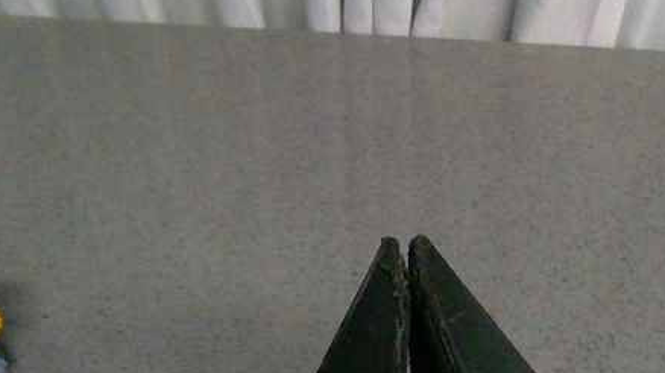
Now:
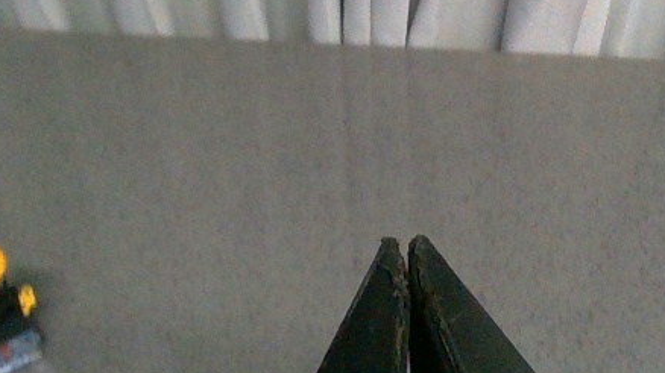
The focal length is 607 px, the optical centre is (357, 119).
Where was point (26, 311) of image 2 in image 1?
out of view
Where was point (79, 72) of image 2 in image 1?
[64, 62]
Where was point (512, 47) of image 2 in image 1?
[522, 38]
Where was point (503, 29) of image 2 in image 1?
[513, 19]
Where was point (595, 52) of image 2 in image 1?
[611, 44]
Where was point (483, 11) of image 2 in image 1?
[492, 0]
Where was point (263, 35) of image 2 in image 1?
[259, 24]
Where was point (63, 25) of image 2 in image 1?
[47, 12]
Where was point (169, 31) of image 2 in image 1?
[159, 18]
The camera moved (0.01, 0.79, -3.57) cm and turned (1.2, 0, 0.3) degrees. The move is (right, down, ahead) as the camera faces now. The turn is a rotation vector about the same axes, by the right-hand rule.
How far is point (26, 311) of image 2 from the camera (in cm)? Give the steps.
Match in image 1: out of view, so can't triangulate
Estimated depth ≈ 34.2 cm
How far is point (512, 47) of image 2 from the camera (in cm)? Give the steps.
Match in image 1: (522, 38)
Lens distortion: small
Corrected for the turn = (522, 38) rotated by (-1.2, 0, -0.3) degrees = (521, 50)
Shift in x = 521 - 512 = 9 px, too small to triangulate
Estimated depth ≈ 65.5 cm
